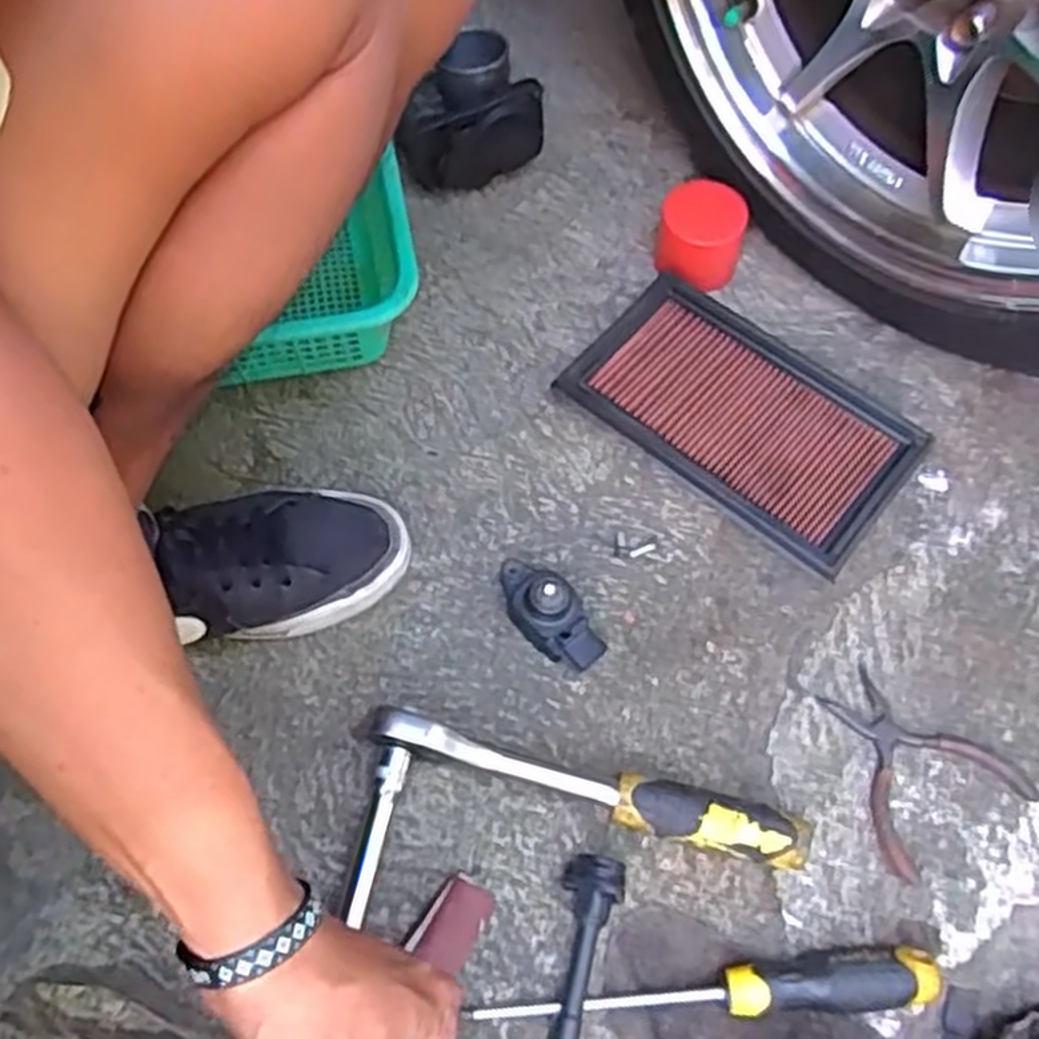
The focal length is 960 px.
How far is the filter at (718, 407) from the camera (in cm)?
68.3
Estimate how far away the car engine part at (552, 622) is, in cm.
60.6
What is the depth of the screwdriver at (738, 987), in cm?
51.4
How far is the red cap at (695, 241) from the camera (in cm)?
73.8
